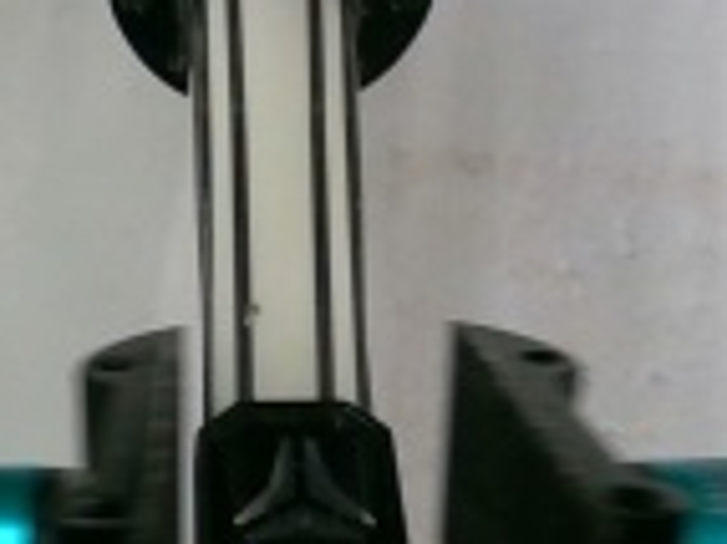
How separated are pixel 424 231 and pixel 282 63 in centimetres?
14.7

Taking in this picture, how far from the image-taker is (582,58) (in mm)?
274

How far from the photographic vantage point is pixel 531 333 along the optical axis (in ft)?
0.80

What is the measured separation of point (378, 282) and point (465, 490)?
0.452 feet

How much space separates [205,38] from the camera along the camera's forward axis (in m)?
0.11

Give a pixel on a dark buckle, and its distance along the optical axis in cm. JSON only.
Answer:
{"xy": [287, 500], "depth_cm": 9.2}

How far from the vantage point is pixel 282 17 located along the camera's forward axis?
107 millimetres

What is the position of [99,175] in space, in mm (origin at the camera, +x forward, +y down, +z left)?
(245, -22, 59)

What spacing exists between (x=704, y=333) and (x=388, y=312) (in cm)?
6.8

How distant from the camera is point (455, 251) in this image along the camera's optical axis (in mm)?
250

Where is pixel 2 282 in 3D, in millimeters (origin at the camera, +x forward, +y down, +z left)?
(232, 2, 78)

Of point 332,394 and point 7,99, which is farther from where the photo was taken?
point 7,99

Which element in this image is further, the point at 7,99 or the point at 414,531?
the point at 7,99

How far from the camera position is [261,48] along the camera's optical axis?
0.345ft

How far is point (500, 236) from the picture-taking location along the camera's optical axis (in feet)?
0.83

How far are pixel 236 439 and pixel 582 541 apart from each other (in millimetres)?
30

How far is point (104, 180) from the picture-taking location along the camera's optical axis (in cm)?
24.5
